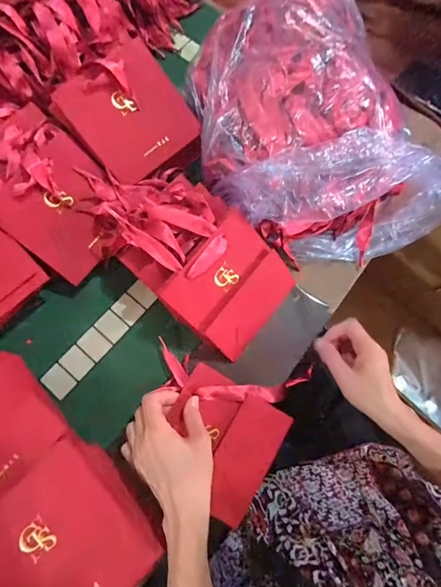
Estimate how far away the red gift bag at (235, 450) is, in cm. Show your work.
Edges: (165, 358), (292, 422)
Physical span ≈ 16.8 cm
Span in the image = √((292 - 165)² + (422 - 358)²) = 142 px
Focal length ≈ 350 px
Depth = focal length × physical span / span in the image = 350 × 16.8 / 142 = 41.4 cm
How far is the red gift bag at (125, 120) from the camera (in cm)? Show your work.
Edges: (110, 55), (183, 162)
Physical span ≈ 16.9 cm
Span in the image = √((183 - 110)² + (162 - 55)²) = 130 px
Depth = focal length × physical span / span in the image = 350 × 16.9 / 130 = 45.5 cm
